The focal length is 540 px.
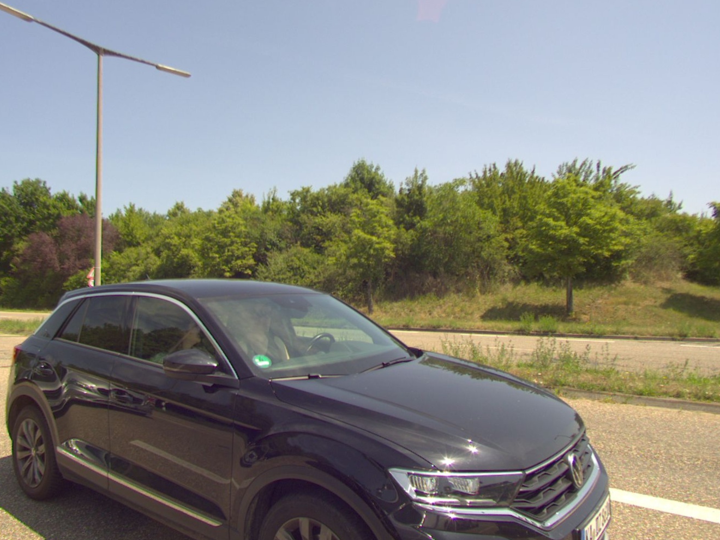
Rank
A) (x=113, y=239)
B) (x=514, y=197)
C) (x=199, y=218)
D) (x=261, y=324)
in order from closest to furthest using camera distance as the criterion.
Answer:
(x=261, y=324), (x=514, y=197), (x=199, y=218), (x=113, y=239)

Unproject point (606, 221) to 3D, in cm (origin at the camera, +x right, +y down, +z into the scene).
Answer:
(1062, -206, 2533)

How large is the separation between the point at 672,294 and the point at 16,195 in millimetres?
57495

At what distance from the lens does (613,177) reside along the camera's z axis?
128 ft

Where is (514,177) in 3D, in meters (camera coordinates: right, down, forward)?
(8.97, -5.31, 33.54)

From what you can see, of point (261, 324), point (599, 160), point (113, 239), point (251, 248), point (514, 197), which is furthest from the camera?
point (113, 239)

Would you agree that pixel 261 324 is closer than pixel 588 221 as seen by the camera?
Yes

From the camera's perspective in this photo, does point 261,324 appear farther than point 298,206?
No

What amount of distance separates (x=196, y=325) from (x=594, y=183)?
38.7 metres

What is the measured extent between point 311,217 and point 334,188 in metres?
2.65

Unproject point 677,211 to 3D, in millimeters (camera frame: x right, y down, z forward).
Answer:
(22635, -4043, 42578)

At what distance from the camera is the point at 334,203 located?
35646mm

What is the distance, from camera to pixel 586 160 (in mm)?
39257

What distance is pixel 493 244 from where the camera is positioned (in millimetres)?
30307

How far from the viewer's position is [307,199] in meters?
36.2

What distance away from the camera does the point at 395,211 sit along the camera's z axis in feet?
119

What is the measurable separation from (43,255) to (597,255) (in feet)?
134

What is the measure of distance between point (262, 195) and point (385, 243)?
612 inches

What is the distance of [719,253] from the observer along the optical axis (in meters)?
28.5

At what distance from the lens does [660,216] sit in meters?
38.4

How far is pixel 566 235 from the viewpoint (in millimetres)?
24320

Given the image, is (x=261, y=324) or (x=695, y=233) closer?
(x=261, y=324)

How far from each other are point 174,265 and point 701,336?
98.2ft
